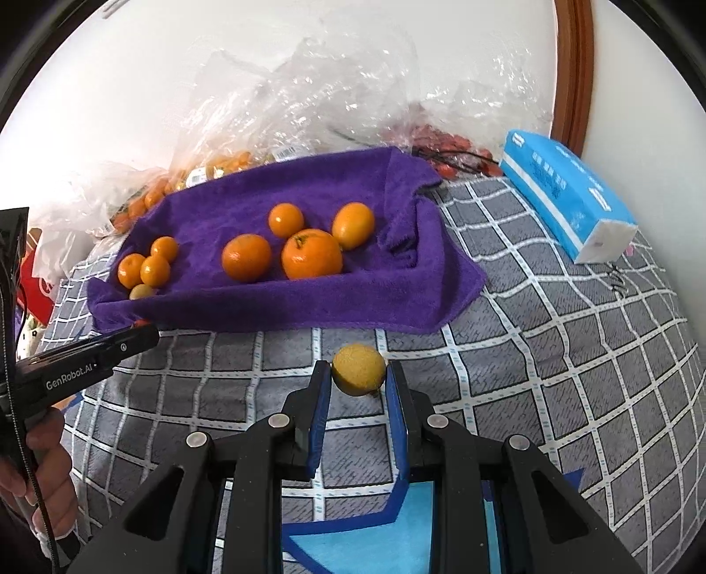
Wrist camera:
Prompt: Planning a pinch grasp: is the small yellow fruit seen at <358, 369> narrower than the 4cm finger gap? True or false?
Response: True

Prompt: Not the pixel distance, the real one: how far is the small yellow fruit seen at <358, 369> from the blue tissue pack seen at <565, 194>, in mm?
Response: 224mm

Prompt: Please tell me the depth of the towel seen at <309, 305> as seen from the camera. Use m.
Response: 0.168m

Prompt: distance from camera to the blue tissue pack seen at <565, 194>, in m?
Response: 0.172m

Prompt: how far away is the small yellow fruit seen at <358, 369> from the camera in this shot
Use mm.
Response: 112mm

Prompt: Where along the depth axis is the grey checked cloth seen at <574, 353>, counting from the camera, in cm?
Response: 13.4cm

